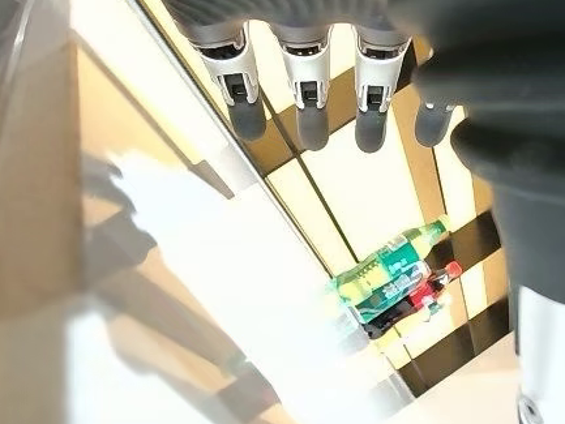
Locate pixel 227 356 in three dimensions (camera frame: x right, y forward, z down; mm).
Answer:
(-20, 158, 55)

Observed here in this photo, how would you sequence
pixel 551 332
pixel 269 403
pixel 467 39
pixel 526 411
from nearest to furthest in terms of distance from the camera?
pixel 467 39 → pixel 551 332 → pixel 526 411 → pixel 269 403

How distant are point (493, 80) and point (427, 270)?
706 millimetres

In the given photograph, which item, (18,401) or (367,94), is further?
(367,94)

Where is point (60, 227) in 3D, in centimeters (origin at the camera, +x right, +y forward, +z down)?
(-4.7, 9.4, 0.4)

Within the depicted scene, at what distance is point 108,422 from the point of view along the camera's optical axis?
75 millimetres

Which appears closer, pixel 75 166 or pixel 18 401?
pixel 18 401

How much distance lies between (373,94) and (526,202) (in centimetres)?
9.8

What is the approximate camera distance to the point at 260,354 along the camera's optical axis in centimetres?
20.8

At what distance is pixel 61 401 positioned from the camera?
6.9 cm

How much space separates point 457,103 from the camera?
68mm

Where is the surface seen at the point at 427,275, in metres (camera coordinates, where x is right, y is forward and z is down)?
(0.264, 0.718, 0.117)

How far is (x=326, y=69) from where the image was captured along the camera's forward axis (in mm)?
151

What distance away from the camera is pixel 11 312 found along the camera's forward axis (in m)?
0.071

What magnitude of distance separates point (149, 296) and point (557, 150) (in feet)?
0.329

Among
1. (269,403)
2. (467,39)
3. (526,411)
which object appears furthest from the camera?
(269,403)

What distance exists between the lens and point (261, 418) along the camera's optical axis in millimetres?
157

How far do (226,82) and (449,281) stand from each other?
2.411 ft

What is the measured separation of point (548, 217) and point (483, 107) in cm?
2.3

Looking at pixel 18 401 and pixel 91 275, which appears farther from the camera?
pixel 91 275

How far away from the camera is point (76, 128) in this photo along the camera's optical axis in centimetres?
13.0

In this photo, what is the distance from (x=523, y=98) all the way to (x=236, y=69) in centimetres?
9.5

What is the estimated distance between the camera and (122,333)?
0.093 m
